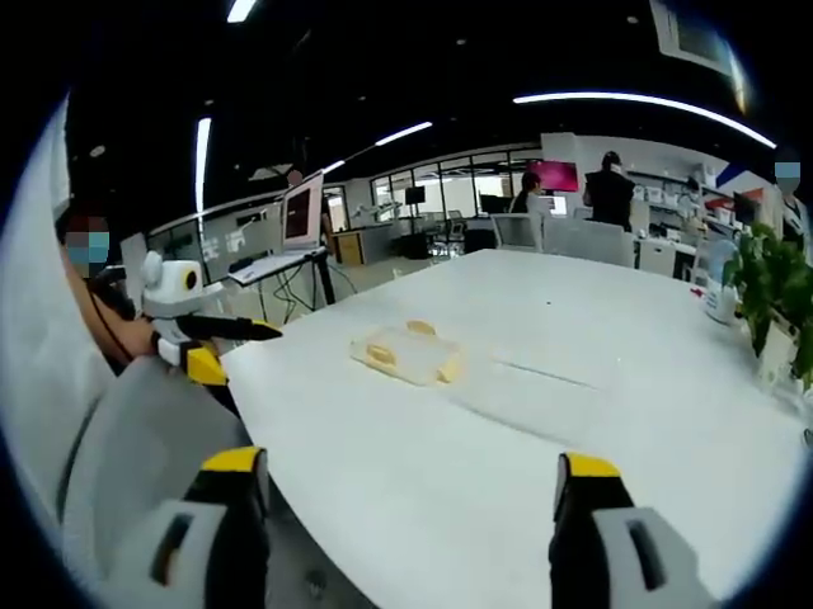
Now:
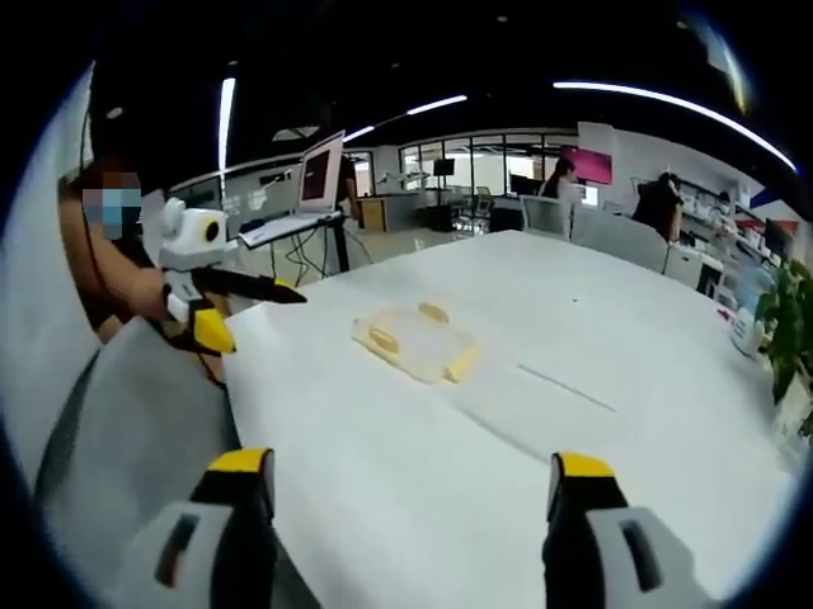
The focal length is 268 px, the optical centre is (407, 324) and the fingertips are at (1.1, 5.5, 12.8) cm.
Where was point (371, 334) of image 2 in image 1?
[369, 350]
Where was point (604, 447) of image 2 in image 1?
[594, 422]
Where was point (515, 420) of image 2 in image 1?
[507, 407]
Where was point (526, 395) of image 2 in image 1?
[515, 386]
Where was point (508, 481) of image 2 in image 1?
[510, 457]
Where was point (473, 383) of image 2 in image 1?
[464, 382]
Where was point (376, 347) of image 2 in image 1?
[374, 361]
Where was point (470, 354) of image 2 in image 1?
[457, 358]
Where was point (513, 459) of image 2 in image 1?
[511, 440]
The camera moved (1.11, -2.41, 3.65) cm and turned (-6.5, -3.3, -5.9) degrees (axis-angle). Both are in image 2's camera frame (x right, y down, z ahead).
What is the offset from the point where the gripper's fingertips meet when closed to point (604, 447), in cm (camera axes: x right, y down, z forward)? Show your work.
Match in image 1: (594, 422)
Lens distortion: too large to triangulate
Estimated depth ~ 19.3 cm
Right of the camera ~ 19.6 cm
Down from the camera ~ 12.2 cm
From the fingertips = (right, down, depth) - fingertips = (19.6, 12.2, 19.3) - (1.1, 5.5, 12.8) = (18.5, 6.7, 6.5) cm
Would the fingertips close on that exact spot? no
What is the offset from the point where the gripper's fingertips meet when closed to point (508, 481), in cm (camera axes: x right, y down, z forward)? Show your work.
Match in image 1: (510, 457)
Lens distortion: too large to triangulate
Estimated depth ~ 18.8 cm
Right of the camera ~ 8.6 cm
Down from the camera ~ 13.4 cm
From the fingertips = (right, down, depth) - fingertips = (8.6, 13.4, 18.8) - (1.1, 5.5, 12.8) = (7.5, 7.9, 6.0) cm
Would the fingertips close on that exact spot? no
